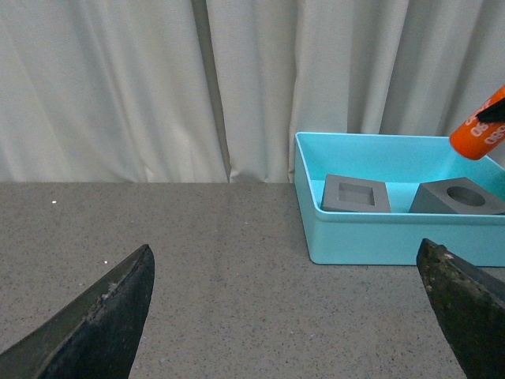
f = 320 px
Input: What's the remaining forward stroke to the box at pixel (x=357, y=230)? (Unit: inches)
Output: 9.7 inches.
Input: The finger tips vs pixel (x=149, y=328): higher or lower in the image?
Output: Higher.
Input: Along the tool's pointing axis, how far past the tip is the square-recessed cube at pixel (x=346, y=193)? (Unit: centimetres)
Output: 33.2 centimetres.
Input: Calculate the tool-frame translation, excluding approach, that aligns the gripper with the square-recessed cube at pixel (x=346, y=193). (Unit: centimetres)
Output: 13.1 centimetres right and 16.9 centimetres down.
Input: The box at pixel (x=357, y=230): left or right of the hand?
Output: Right.
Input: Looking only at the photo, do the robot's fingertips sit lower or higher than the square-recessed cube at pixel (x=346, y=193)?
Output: Lower.
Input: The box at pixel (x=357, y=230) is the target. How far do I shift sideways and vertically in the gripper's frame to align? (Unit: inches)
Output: 4.9 inches right and 6.9 inches down.
